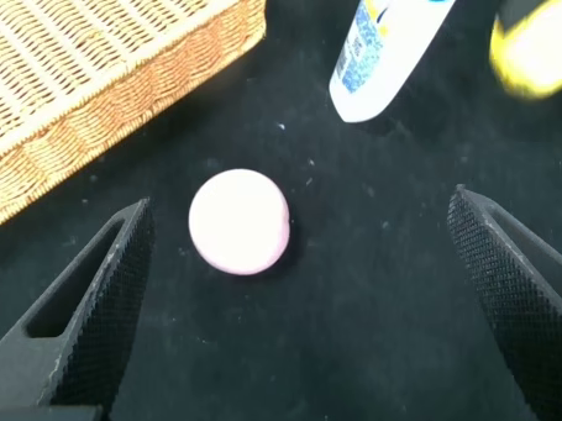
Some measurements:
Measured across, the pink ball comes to 64 mm.
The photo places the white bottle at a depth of 246 mm.
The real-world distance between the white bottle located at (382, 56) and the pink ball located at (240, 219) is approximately 134 mm.
